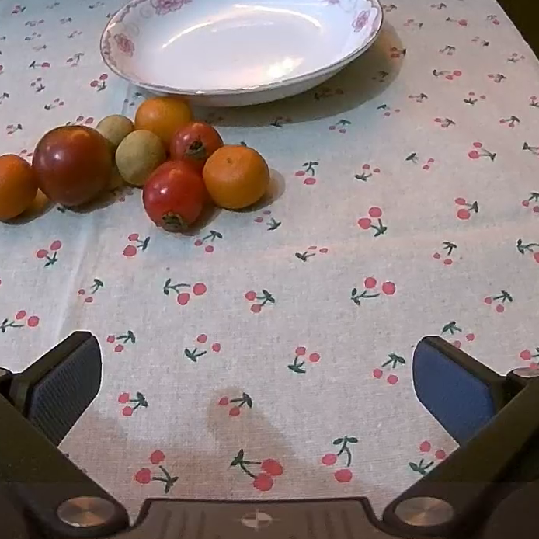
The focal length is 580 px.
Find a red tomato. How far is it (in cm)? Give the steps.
Position in the image: (175, 193)
Edges: (152, 219), (198, 173)
Apparent span = √((198 - 152)² + (219 - 173)²) = 65 px
Actual span ≈ 3.0 cm
Depth = focal length × actual span / apparent span = 580 × 3.0 / 65 = 26.8 cm
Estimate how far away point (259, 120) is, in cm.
32.4
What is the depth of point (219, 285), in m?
0.243
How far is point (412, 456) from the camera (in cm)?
18.1
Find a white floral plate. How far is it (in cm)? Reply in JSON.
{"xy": [245, 33], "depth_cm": 38.9}
